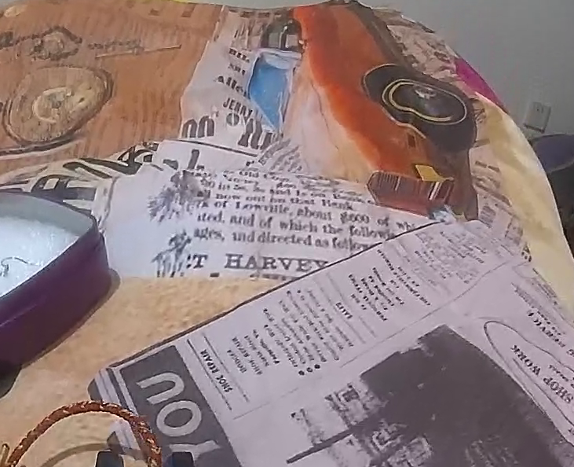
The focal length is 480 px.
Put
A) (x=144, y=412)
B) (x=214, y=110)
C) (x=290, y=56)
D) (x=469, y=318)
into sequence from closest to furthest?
(x=144, y=412), (x=469, y=318), (x=214, y=110), (x=290, y=56)

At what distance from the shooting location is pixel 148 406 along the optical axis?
6.16 inches

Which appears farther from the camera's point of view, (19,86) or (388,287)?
(19,86)

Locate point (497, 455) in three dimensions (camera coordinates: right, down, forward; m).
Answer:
(0.080, 0.070, 0.148)

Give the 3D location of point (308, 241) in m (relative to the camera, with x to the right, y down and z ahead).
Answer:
(0.010, 0.004, 0.238)

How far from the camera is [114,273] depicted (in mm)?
212

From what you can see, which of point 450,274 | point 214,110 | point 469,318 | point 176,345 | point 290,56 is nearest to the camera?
point 176,345

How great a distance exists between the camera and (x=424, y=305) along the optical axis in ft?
0.70

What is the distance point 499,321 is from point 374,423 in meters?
0.09

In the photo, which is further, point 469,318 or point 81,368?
point 469,318

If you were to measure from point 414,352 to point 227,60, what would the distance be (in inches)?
17.43

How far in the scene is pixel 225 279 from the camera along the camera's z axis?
0.696 feet

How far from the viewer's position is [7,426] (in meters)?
0.14

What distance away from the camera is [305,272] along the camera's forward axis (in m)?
0.22

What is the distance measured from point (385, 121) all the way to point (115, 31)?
345 mm

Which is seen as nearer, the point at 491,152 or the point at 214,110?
the point at 214,110

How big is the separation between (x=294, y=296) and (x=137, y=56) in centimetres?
44.4

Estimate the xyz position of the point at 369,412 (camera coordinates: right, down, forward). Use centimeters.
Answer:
(3.2, 6.0, 16.3)

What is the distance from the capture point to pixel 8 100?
0.48 meters

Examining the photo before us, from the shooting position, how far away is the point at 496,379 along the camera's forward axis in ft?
0.58

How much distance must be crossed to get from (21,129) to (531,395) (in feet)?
1.68

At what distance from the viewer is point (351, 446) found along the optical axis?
15.1 cm

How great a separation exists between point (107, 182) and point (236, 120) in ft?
0.68
